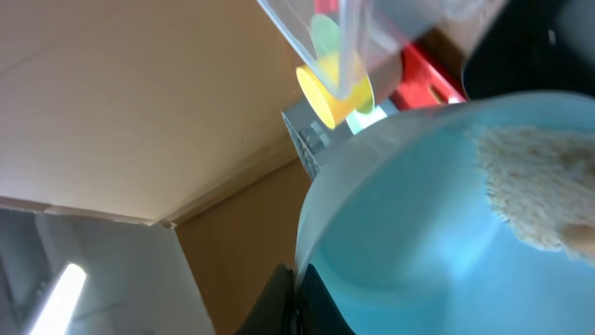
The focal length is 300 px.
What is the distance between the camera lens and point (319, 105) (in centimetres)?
35.5

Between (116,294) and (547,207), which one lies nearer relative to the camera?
(547,207)

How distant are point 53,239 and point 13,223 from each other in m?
0.46

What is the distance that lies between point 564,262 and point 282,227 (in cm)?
116.4

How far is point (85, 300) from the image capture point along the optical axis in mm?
2915

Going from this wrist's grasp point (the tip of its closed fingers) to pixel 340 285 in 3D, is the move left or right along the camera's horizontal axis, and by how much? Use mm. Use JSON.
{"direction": "right", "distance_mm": 20}

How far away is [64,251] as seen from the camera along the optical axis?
300.8 centimetres

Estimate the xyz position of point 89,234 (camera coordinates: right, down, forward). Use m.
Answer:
(-2.082, 0.695, 3.038)

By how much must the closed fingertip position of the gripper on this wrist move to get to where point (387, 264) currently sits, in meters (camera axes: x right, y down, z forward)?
(0.042, 0.010, 0.042)

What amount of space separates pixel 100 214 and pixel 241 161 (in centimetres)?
52.0

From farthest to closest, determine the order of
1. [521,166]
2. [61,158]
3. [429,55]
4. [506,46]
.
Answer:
[61,158] → [429,55] → [506,46] → [521,166]

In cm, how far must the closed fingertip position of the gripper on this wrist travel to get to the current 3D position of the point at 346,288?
4.9

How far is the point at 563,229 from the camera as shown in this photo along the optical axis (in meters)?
0.11

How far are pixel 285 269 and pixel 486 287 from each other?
108 millimetres

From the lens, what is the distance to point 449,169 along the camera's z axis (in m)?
0.12

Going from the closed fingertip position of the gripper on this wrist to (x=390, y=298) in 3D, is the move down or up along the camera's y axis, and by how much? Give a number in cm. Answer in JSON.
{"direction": "down", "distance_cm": 2.6}

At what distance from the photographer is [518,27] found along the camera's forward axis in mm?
161

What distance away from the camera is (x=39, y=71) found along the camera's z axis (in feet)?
1.66

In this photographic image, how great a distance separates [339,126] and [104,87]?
481mm

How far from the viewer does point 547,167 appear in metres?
0.11

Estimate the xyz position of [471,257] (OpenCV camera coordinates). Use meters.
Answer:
(0.083, 0.043, 0.141)

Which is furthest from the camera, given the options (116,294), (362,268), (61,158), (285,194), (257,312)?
(116,294)

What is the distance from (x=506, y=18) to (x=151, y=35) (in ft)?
1.93

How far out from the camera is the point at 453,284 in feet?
0.47

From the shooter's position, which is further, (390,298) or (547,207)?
(390,298)

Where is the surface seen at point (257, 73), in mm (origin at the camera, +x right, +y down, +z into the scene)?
(-101, -250, 809)

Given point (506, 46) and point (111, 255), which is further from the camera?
point (111, 255)
